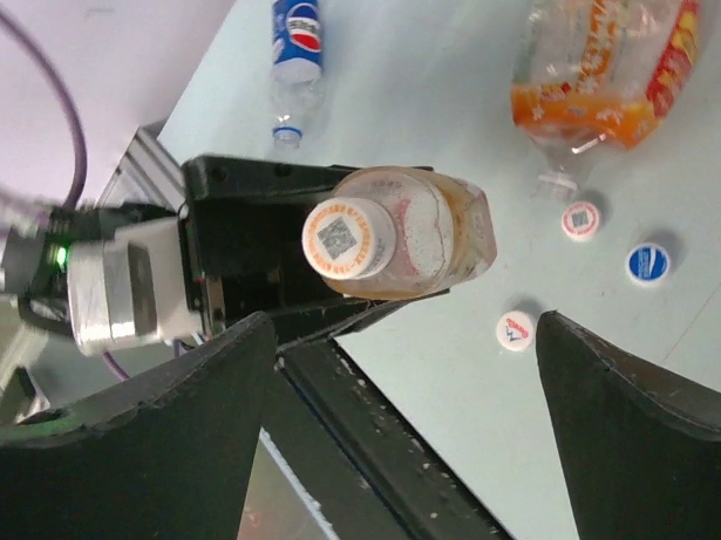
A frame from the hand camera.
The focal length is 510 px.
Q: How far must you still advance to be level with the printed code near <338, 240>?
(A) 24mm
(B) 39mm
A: (B) 39mm
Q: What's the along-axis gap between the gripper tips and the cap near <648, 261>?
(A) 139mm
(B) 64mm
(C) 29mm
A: (A) 139mm
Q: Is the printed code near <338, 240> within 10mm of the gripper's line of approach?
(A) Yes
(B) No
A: (B) No
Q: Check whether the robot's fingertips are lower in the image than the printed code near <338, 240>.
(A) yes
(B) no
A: (A) yes
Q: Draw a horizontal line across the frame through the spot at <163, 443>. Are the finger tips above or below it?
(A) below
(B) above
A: (B) above
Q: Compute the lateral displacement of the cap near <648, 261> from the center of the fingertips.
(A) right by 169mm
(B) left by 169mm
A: (A) right by 169mm
